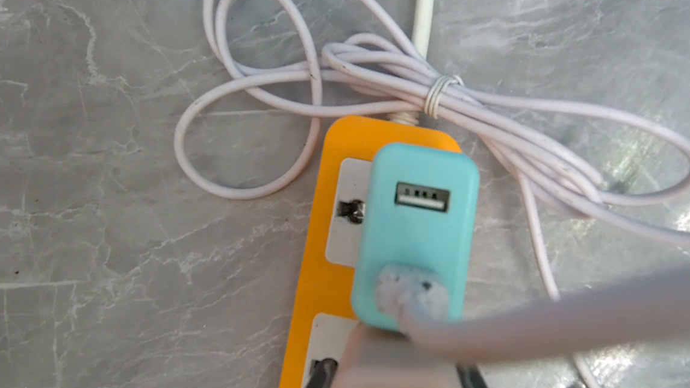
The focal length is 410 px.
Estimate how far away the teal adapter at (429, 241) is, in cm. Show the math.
Physical span: about 2.5 cm
Opposite edges: (362, 232), (470, 247)
Apparent span = sqrt((470 - 362)^2 + (247 - 232)^2) = 109 px
Distance from the camera = focal length * physical span / apparent span = 410 * 2.5 / 109 = 9.4 cm
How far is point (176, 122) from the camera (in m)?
0.181
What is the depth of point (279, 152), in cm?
17.7
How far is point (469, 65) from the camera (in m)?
0.175
